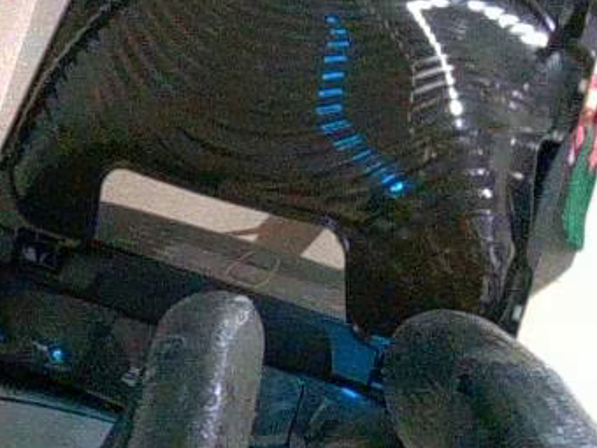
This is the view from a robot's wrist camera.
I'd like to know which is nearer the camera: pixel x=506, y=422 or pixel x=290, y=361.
pixel x=506, y=422
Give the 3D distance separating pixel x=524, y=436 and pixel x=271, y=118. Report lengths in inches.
21
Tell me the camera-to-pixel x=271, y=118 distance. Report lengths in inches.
23
